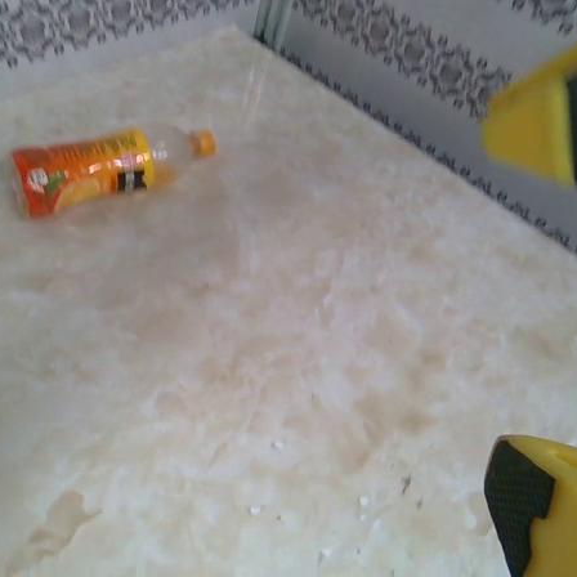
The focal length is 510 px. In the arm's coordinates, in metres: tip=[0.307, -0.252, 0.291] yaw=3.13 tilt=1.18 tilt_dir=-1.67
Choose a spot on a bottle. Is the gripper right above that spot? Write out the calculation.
Bottle: at (134, 159)
Going straight down, the gripper lands: below the picture
Error right in the picture ≈ -0.054 m
Error up in the picture ≈ 0.358 m
Picture right, in the arm's axes = (cos(yaw), sin(yaw)) = (cos(3.13), sin(3.13)) = (-1.000, 0.012)
Picture up, in the arm's axes = (-sin(yaw), cos(yaw)) = (-0.012, -1.000)
Move = error right × picture right + error up × picture up = -0.054 × (-1.000, 0.012) + 0.358 × (-0.012, -1.000) = (0.050, -0.359) m
New position = tip + move = (0.307, -0.252) + (0.050, -0.359) = (0.357, -0.611) m
Length of the move = √(0.050² + (-0.359)²) = 0.362 m
Lined up (within 0.02 m)? 0.362 ≥ 0.02, so no
